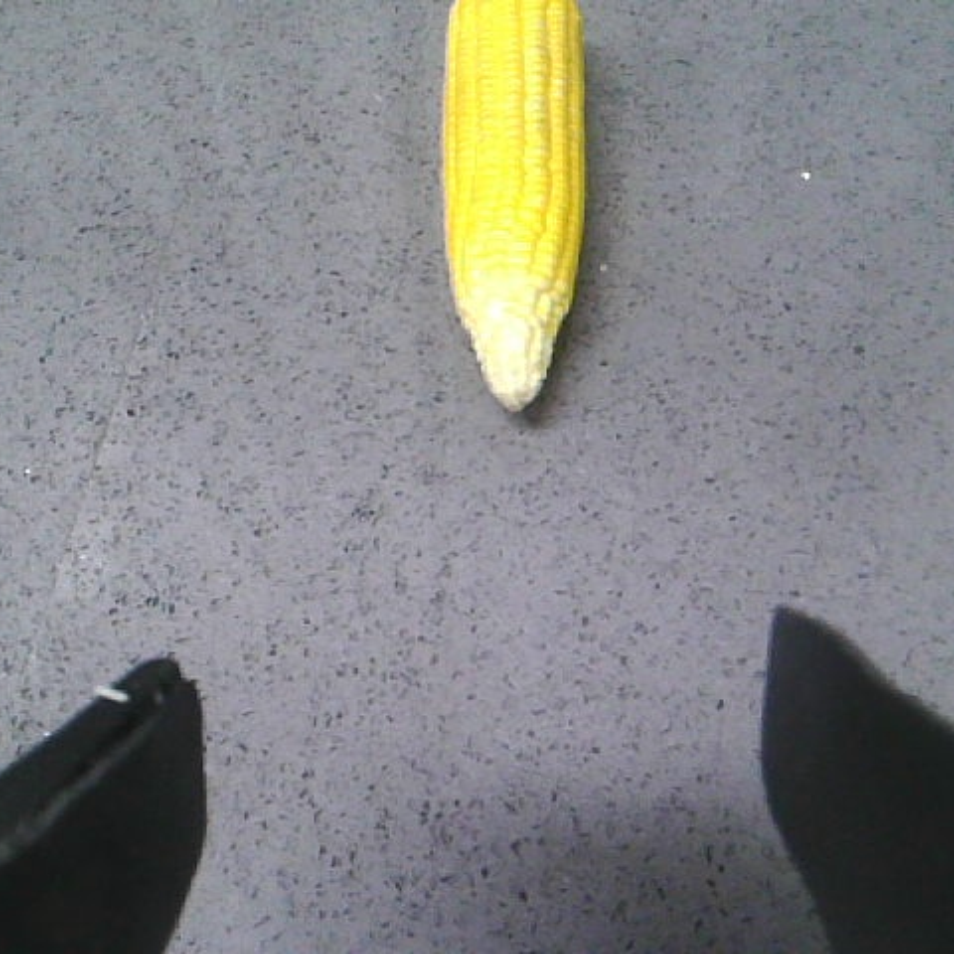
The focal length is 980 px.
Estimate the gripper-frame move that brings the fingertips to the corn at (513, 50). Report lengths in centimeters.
0.9 cm right, then 8.2 cm up, then 25.9 cm forward
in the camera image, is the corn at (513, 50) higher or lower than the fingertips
higher
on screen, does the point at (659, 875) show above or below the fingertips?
below
